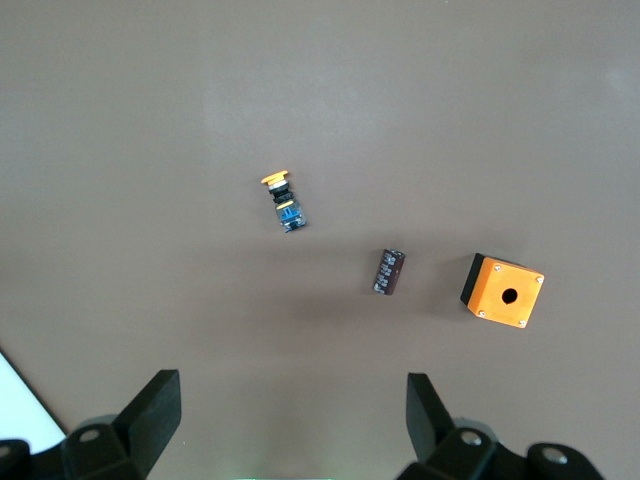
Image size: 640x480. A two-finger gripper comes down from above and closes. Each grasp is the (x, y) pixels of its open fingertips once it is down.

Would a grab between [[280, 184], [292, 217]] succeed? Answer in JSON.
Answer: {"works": false, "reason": "too_narrow"}

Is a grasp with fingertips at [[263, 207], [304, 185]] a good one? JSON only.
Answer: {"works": true}

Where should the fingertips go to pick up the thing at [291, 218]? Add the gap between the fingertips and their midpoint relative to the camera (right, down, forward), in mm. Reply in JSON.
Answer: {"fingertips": [[269, 207], [302, 194]], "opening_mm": 50, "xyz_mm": [-50, -56, 541]}

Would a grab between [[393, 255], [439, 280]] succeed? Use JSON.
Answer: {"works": false, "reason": "finger_hits_object"}

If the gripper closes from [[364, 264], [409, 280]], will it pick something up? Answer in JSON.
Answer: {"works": true}

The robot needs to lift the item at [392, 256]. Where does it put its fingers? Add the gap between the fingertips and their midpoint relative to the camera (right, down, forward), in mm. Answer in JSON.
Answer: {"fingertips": [[372, 265], [404, 274]], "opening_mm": 49, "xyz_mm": [95, 41, 561]}

